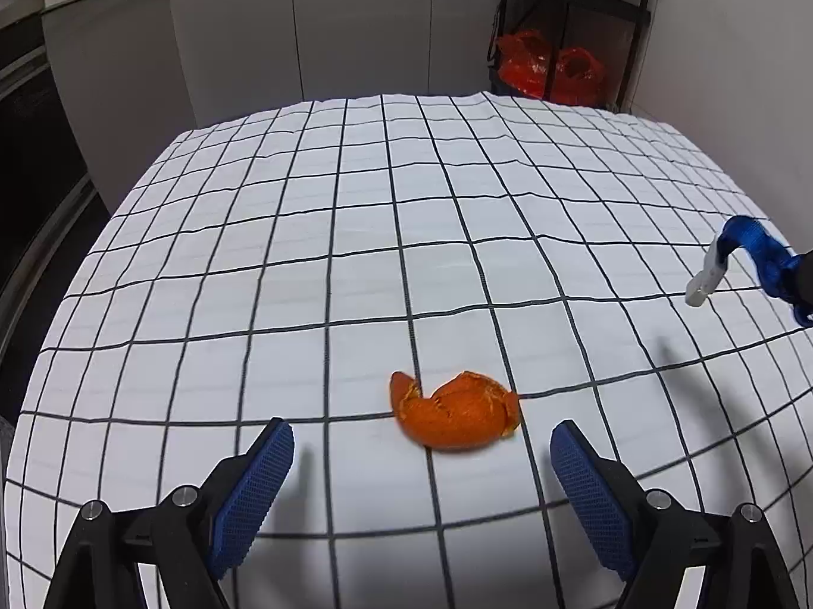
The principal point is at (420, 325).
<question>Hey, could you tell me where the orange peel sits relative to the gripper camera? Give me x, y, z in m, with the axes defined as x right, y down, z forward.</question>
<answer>0.010, 0.031, 0.121</answer>
